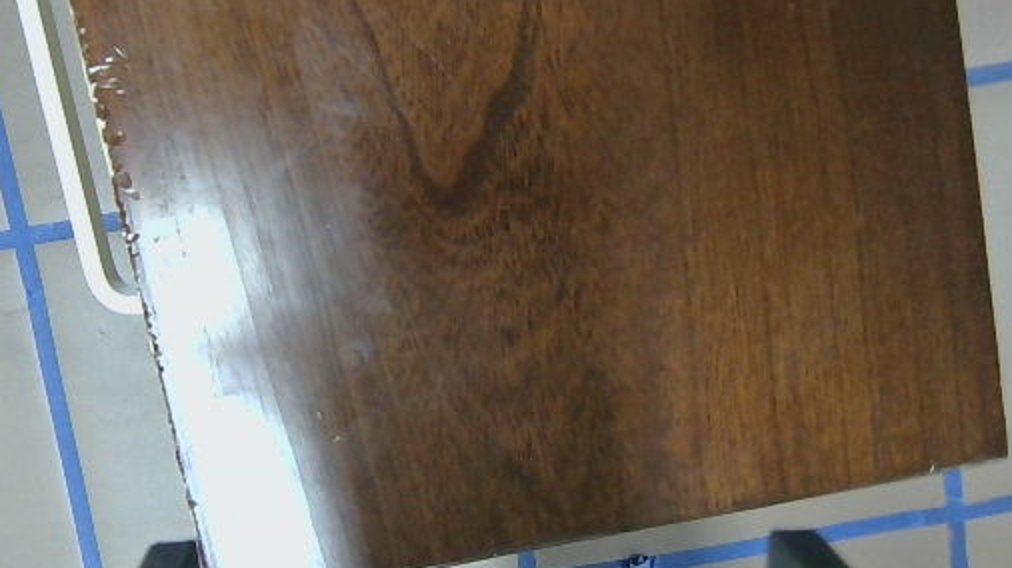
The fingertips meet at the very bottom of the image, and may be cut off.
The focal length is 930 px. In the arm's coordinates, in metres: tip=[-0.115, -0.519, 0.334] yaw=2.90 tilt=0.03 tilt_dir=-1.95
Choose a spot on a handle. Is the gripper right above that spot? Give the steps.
Handle: pixel (47, 65)
Where the gripper would land: (447, 371)
Gap right in the image ~ -0.140 m
Gap up in the image ~ 0.104 m
Image right, in the arm's axes = (cos(yaw), sin(yaw)) = (cos(2.90), sin(2.90)) = (-0.971, 0.239)
Image up, in the arm's axes = (-sin(yaw), cos(yaw)) = (-0.239, -0.971)
Move = gap right * image right + gap up * image up = -0.140 * (-0.971, 0.239) + 0.104 * (-0.239, -0.971) = (0.111, -0.134) m
Goal = tip + move = (-0.115, -0.519) + (0.111, -0.134) = (-0.004, -0.653) m
Length of the move = sqrt(0.111**2 + (-0.134)**2) = 0.174 m
Lined up (within 0.02 m)? 0.174 >= 0.02, so no
